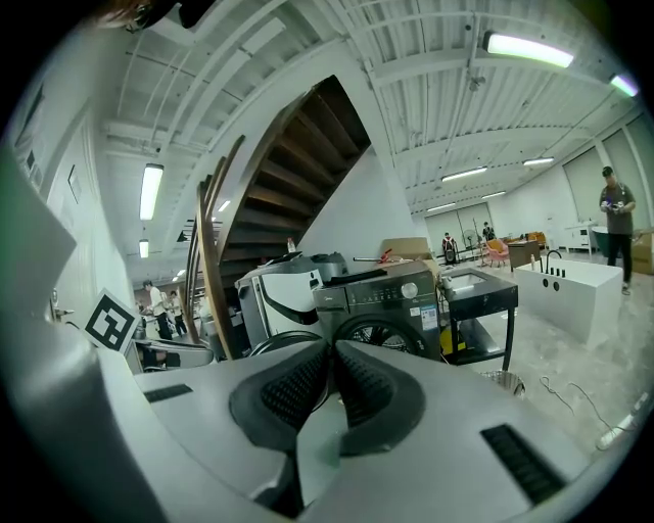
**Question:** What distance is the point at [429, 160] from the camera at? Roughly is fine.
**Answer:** The point at [429, 160] appears at a camera distance of 267 centimetres.

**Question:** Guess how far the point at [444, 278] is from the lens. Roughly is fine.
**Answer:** The camera is separated from the point at [444, 278] by 131 centimetres.

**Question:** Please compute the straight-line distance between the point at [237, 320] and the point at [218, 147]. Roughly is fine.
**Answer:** Going straight from the point at [237, 320] to the point at [218, 147] covers 213 centimetres.

